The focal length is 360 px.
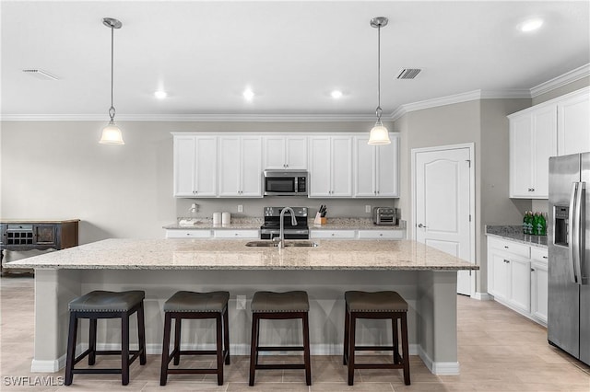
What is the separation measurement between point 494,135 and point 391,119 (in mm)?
1655

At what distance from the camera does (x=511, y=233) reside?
4.40 m

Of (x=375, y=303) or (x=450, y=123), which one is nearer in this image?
(x=375, y=303)

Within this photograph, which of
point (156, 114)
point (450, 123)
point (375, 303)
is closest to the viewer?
point (375, 303)

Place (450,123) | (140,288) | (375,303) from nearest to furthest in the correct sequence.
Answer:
(375,303)
(140,288)
(450,123)

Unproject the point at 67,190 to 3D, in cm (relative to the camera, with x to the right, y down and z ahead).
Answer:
(-364, -10, 577)

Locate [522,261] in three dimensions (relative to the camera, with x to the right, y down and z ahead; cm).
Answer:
(237, 69, 376)

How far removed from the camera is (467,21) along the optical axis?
2729mm

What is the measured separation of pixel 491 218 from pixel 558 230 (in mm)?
1522

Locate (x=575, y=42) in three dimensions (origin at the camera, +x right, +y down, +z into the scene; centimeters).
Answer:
(240, -131, 309)

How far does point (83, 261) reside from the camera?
7.94 feet

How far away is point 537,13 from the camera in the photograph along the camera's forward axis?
2.62m

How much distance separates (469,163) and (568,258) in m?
2.00

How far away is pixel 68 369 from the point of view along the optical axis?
2.44 m

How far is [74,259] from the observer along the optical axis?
2486 mm

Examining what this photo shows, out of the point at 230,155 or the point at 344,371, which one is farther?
the point at 230,155

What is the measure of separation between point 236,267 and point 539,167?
140 inches

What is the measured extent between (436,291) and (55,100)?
5.28m

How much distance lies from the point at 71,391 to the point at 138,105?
3879 millimetres

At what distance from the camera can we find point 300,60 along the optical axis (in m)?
3.49

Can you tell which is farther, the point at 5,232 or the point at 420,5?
the point at 5,232

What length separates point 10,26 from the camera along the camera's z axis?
2818 millimetres

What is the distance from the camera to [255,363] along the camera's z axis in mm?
2484
